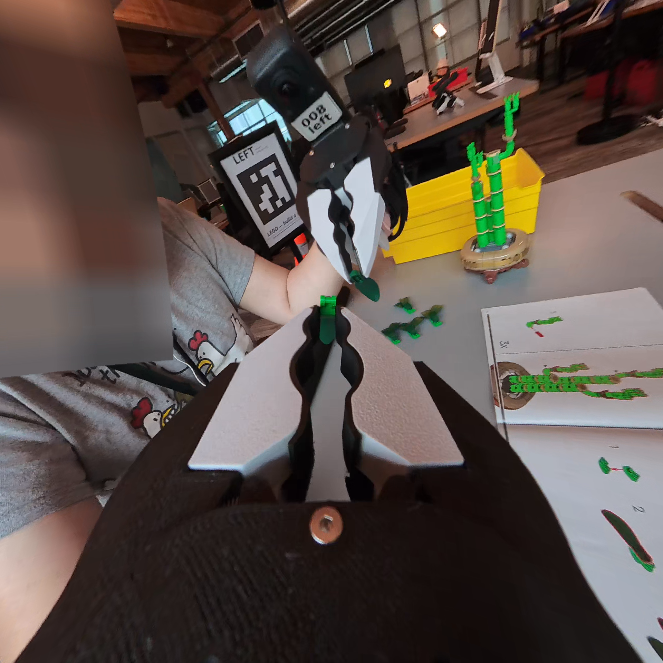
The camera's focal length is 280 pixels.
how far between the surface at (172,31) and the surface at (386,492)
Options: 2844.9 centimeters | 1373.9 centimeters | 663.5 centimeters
663.5 centimeters
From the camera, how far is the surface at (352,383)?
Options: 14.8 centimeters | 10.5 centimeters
10.5 centimeters
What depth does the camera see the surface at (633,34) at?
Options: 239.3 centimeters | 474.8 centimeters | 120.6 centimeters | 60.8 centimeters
239.3 centimeters
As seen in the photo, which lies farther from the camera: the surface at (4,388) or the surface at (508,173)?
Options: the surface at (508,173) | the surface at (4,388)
the surface at (508,173)
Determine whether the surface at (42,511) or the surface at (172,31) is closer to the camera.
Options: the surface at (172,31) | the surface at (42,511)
the surface at (42,511)
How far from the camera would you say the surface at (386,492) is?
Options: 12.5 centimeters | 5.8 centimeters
5.8 centimeters
